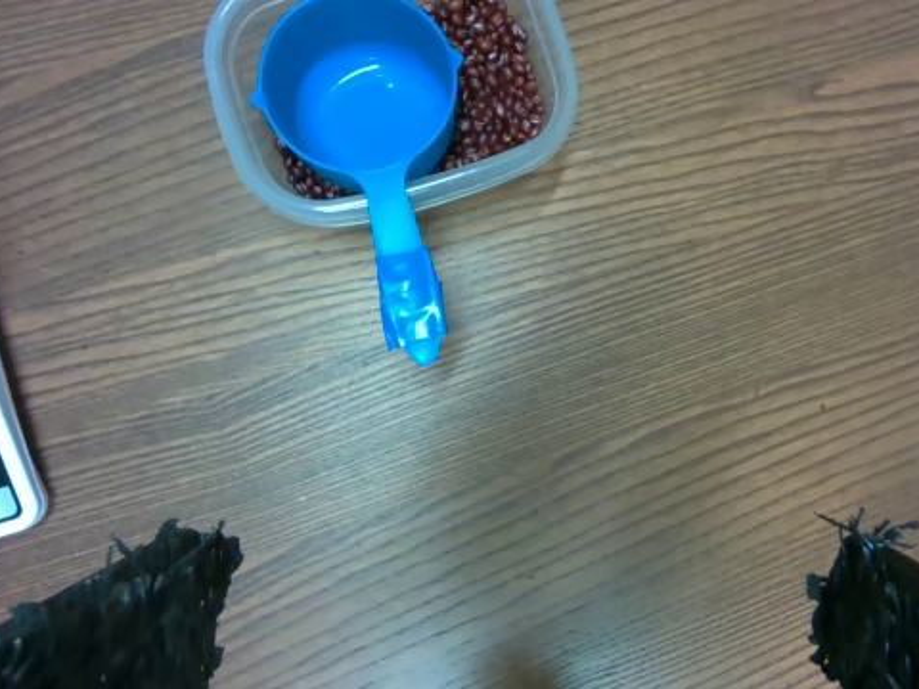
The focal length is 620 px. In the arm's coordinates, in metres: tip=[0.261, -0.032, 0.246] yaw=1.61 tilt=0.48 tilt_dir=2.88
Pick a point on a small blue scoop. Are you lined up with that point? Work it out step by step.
Small blue scoop: pixel (360, 60)
Where the gripper would land: (466, 416)
Gap right in the picture ≈ -0.057 m
Gap up in the picture ≈ 0.186 m
Picture right, in the arm's axes = (cos(yaw), sin(yaw)) = (cos(1.61), sin(1.61)) = (-0.039, 0.999)
Picture up, in the arm's axes = (-sin(yaw), cos(yaw)) = (-0.999, -0.039)
Move = gap right × picture right + gap up × picture up = -0.057 × (-0.039, 0.999) + 0.186 × (-0.999, -0.039) = (-0.184, -0.064) m
New position = tip + move = (0.261, -0.032) + (-0.184, -0.064) = (0.077, -0.096) m
Distance to move = √((-0.184)² + (-0.064)²) = 0.195 m
Lined up (within 0.02 m)? 0.195 ≥ 0.02, so no
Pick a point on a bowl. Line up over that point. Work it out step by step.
Bowl: pixel (433, 192)
Where the gripper would land: (466, 416)
Gap right in the picture ≈ -0.018 m
Gap up in the picture ≈ 0.110 m
Picture right, in the arm's axes = (cos(yaw), sin(yaw)) = (cos(1.61), sin(1.61)) = (-0.039, 0.999)
Picture up, in the arm's axes = (-sin(yaw), cos(yaw)) = (-0.999, -0.039)
Move = gap right × picture right + gap up × picture up = -0.018 × (-0.039, 0.999) + 0.110 × (-0.999, -0.039) = (-0.109, -0.022) m
New position = tip + move = (0.261, -0.032) + (-0.109, -0.022) = (0.152, -0.054) m
Distance to move = √((-0.109)² + (-0.022)²) = 0.111 m
Lined up before the move (within 0.02 m)? 0.111 ≥ 0.02, so no
